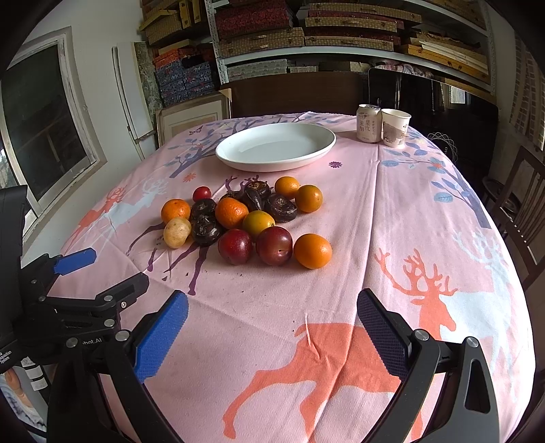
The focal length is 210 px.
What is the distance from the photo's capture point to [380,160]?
365 mm

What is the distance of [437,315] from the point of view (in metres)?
0.148

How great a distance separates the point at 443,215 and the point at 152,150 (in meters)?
1.801

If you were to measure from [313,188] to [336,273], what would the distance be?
4.61 inches

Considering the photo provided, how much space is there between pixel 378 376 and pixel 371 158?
0.379m

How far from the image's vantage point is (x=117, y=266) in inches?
10.00

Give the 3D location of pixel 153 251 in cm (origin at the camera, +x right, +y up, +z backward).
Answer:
(-17.4, -2.8, -26.7)

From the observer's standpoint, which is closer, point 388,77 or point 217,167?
point 217,167

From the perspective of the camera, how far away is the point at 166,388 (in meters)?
0.129

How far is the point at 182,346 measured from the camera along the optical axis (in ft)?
0.530

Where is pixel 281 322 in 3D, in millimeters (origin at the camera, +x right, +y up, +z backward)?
(7, -80, -174)

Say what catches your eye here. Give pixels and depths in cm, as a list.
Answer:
- empty white plate [276,146]: 45.8 cm
- drink can [368,123]: 40.4 cm

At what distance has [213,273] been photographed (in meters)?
0.230

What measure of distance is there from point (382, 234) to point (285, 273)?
0.128 m

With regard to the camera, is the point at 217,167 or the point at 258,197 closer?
the point at 258,197

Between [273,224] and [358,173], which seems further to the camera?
[358,173]

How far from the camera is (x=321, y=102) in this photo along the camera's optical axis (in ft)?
3.464

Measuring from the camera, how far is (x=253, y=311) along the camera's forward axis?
7.28 inches
